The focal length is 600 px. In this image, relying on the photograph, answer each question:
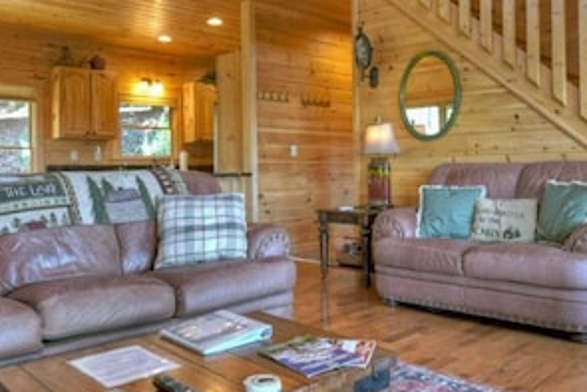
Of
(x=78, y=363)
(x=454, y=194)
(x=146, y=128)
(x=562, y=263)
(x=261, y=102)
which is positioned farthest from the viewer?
(x=146, y=128)

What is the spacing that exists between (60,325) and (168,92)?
584cm

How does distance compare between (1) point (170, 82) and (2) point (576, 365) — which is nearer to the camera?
(2) point (576, 365)

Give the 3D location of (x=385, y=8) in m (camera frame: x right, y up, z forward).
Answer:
(0.80, 1.62, 4.99)

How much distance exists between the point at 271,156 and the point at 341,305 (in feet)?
7.40

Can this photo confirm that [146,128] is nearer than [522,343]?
No

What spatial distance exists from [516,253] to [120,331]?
6.81ft

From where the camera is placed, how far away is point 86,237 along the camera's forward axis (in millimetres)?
3051

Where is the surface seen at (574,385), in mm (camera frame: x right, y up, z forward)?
(1195, -795, 2519)

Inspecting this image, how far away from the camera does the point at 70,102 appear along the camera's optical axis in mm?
6769

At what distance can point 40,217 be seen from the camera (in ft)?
9.81

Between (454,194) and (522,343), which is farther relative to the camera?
(454,194)

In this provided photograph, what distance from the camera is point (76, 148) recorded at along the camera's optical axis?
7179 millimetres

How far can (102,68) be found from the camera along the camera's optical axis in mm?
7017

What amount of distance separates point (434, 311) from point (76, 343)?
2.18m

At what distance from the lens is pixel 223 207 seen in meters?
3.24

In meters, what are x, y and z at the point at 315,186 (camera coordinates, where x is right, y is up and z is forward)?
(0.25, 0.12, 6.41)

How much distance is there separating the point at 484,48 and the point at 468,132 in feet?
2.14

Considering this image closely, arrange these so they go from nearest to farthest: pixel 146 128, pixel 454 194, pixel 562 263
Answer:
1. pixel 562 263
2. pixel 454 194
3. pixel 146 128

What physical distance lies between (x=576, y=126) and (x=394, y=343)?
205 cm

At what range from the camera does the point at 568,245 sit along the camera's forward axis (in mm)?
3205

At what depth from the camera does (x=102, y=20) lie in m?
6.26

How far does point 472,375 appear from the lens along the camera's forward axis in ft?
8.79
